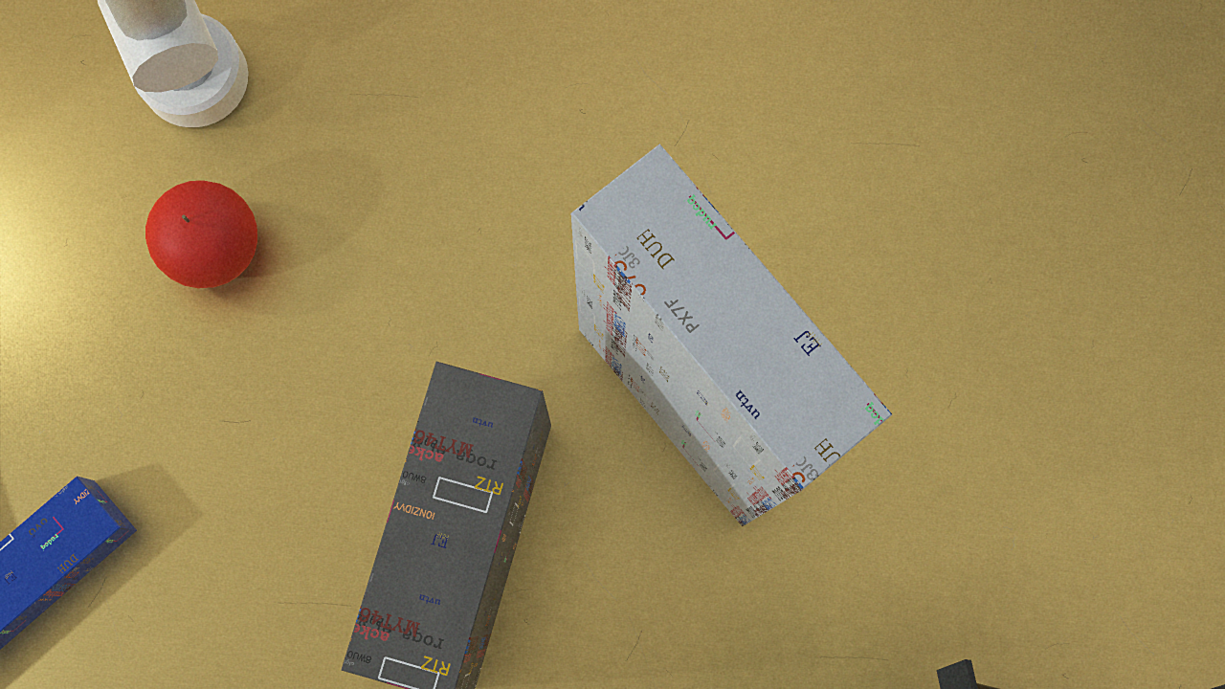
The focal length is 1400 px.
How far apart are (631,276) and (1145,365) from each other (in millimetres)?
485

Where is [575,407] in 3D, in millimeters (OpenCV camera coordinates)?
(-26, 45, 1007)

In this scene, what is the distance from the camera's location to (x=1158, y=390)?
3.324 feet

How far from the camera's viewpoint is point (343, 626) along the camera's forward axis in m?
0.976

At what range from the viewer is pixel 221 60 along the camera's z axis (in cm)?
101.7

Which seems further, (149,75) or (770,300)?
(149,75)

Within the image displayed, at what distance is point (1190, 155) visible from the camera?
1047 millimetres

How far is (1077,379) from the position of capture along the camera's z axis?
1014 mm

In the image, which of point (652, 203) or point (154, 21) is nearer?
point (652, 203)

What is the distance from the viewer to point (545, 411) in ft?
2.986

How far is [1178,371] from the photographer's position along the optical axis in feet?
3.333

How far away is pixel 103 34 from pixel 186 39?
16.4 cm

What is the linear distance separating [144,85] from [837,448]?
0.551 metres

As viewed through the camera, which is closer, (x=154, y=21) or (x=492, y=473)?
(x=492, y=473)

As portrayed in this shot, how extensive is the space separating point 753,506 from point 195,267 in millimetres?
414

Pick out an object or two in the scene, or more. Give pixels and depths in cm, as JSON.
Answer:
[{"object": "box", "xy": [451, 533], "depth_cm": 83.0}]

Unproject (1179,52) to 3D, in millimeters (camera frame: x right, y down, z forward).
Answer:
(429, -221, 1063)

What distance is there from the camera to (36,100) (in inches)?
41.21
